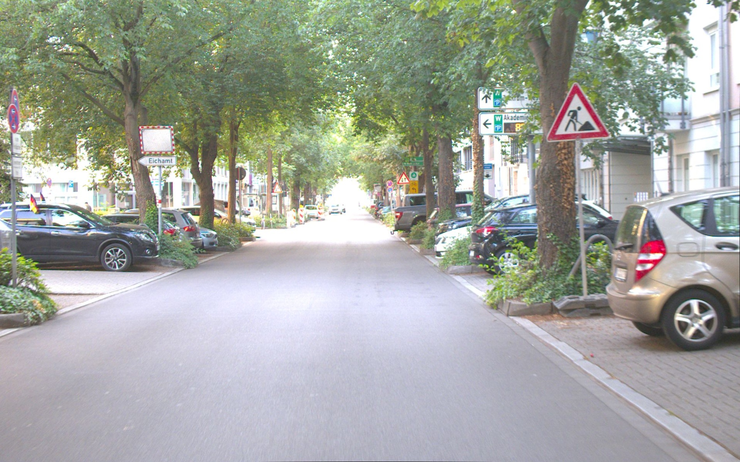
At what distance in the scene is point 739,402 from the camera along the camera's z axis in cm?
1007

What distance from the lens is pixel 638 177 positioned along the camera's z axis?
44980mm

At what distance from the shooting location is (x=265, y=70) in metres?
43.2

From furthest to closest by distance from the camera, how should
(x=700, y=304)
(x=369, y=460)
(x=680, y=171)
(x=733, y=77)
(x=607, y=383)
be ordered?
(x=680, y=171)
(x=733, y=77)
(x=700, y=304)
(x=607, y=383)
(x=369, y=460)

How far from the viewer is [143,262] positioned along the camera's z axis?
106ft

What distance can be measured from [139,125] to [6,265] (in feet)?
52.3

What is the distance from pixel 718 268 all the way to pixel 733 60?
1998 cm

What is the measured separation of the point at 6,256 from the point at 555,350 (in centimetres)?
895

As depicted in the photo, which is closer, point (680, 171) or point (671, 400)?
point (671, 400)

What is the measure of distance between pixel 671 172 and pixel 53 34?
713 inches

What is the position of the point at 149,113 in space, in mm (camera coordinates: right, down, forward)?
(-5759, -2968, 34845)

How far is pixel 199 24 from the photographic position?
110 ft

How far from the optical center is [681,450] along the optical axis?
27.8ft

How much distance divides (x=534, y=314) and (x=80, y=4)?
1449 cm

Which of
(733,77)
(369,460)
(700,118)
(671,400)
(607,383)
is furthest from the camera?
(700,118)

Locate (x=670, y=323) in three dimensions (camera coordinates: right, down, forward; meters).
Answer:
(3.01, 0.96, 13.09)

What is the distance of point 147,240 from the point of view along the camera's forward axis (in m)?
32.5

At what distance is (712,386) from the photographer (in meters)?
10.9

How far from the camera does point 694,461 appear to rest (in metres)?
8.12

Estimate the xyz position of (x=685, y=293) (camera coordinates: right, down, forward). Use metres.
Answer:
(3.13, 0.65, 12.97)

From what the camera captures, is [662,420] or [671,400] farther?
[671,400]

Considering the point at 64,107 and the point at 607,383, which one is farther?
the point at 64,107

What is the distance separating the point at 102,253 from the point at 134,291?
7.18 metres
